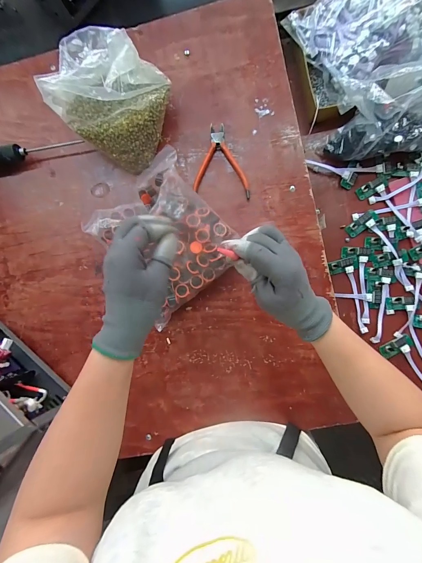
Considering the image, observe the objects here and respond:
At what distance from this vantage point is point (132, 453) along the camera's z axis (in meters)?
0.481

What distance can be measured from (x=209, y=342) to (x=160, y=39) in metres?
0.585

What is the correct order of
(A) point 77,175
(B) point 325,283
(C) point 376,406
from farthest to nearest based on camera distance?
1. (A) point 77,175
2. (B) point 325,283
3. (C) point 376,406

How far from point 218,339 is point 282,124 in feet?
1.328

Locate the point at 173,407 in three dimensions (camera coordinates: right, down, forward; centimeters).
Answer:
(-6.8, 22.7, 48.1)

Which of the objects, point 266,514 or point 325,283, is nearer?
point 266,514

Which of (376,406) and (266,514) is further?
(376,406)

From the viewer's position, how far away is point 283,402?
467 millimetres

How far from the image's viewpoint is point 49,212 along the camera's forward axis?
1.692ft

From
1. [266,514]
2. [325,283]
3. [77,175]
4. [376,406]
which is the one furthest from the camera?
[77,175]

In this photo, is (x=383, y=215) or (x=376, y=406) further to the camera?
(x=383, y=215)

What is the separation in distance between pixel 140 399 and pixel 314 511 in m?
0.352

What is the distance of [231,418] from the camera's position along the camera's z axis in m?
0.470

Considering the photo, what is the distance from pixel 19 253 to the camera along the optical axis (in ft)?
1.724

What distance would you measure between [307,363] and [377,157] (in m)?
0.440

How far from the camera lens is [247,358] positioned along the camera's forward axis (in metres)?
0.472

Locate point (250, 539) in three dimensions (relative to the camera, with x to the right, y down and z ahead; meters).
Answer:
(0.029, 0.187, 0.194)

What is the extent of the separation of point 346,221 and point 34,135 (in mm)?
655

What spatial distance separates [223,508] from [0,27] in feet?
3.231

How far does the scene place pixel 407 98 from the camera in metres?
0.396

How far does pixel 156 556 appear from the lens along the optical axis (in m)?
0.192

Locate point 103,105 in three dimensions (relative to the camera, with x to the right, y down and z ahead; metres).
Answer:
(-0.184, -0.302, 0.458)

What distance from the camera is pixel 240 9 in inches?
19.65
